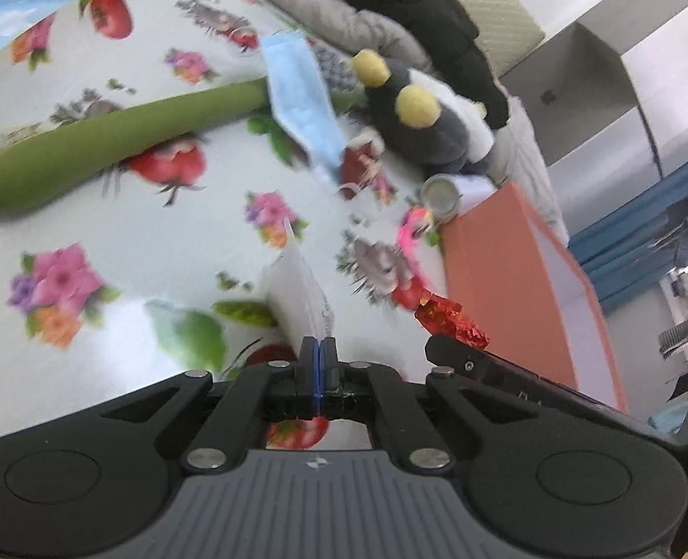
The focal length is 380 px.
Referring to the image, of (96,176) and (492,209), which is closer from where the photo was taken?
(96,176)

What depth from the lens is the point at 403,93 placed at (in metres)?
0.422

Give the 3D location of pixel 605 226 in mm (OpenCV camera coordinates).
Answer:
(1866, -346, 2196)

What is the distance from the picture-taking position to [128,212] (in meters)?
0.206

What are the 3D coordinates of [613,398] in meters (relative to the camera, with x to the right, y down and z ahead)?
(0.416, 0.186, 0.451)

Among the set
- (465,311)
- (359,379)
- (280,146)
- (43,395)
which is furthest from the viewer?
(465,311)

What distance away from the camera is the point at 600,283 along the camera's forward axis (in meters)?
2.110

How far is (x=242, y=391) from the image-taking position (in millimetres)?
87

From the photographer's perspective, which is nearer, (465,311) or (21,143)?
(21,143)

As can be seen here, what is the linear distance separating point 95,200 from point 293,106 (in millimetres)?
236

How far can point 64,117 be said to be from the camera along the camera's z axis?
190mm

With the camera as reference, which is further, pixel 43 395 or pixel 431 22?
pixel 431 22

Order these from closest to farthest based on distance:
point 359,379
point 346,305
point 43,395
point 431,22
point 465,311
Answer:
point 359,379, point 43,395, point 346,305, point 465,311, point 431,22

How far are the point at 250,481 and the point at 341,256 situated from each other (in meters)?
0.286

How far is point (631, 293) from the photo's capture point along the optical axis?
1971 mm

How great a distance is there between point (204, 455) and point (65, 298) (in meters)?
0.157

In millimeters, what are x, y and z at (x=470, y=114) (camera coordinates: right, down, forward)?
(212, -266, 556)

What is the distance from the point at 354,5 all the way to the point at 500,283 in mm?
596

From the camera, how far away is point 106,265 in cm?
18.3

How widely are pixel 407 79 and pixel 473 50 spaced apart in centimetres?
28.5

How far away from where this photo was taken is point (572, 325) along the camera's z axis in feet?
1.892

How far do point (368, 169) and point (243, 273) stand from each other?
19.1 cm

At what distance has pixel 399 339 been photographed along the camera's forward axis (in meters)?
0.336
